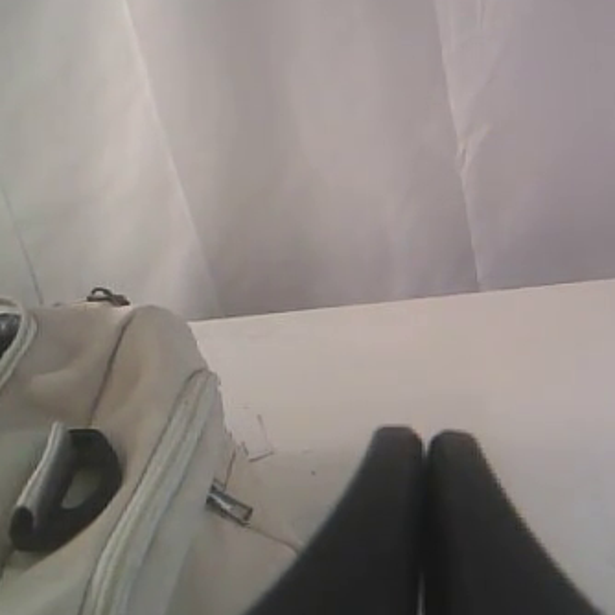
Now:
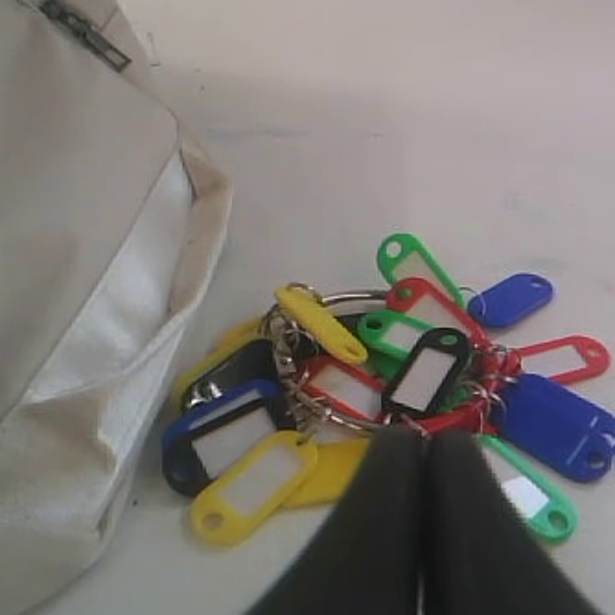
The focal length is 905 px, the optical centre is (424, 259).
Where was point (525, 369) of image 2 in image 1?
out of view
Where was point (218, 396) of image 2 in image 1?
out of view
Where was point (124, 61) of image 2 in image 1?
[247, 512]
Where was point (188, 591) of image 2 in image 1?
out of view
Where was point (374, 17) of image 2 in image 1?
[454, 349]
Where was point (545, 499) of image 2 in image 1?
out of view
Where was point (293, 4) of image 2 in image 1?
[380, 351]
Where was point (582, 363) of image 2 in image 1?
out of view
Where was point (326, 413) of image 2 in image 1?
out of view
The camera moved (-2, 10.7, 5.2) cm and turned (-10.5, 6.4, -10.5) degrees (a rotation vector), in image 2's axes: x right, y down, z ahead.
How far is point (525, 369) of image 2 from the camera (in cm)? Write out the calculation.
In image 1: out of view, so can't triangulate
Estimated depth ≈ 36.2 cm
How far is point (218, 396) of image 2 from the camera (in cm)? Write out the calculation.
In image 1: out of view, so can't triangulate
Estimated depth ≈ 32.4 cm
